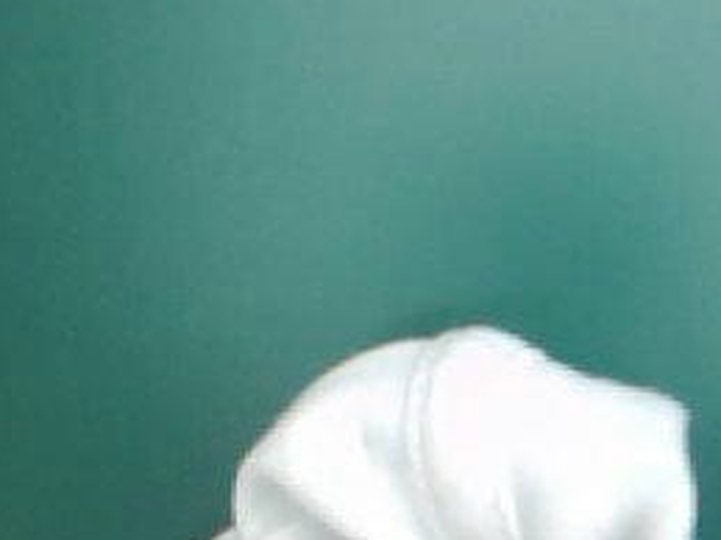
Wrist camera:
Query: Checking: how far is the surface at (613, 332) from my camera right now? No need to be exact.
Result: ~0.16m
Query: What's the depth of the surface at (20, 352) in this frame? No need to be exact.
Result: ~0.17m
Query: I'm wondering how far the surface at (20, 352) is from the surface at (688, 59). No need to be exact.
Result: ~0.09m
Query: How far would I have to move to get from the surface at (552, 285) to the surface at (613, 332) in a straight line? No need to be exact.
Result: ~0.01m
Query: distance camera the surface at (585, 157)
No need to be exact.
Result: ~0.16m
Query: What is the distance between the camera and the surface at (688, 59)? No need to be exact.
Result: ~0.16m
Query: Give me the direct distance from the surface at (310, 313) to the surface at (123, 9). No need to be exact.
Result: ~0.04m
